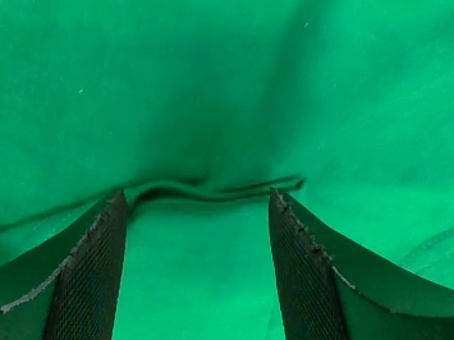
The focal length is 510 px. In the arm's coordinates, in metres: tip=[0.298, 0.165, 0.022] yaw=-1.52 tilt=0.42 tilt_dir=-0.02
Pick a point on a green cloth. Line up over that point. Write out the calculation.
Green cloth: pixel (46, 12)
Spot straight below the gripper: (197, 162)
Gap right in the picture ≈ -0.042 m
Gap up in the picture ≈ 0.050 m
Picture right, in the arm's axes = (cos(yaw), sin(yaw)) = (cos(-1.52), sin(-1.52)) = (0.051, -0.999)
Picture up, in the arm's axes = (-sin(yaw), cos(yaw)) = (0.999, 0.051)
Move = gap right × picture right + gap up × picture up = -0.042 × (0.051, -0.999) + 0.050 × (0.999, 0.051) = (0.048, 0.045) m
Goal = tip + move = (0.298, 0.165) + (0.048, 0.045) = (0.346, 0.210) m
Distance to move = √(0.048² + 0.045²) = 0.066 m
Lined up to begin with (within 0.02 m)? 0.066 ≥ 0.02, so no
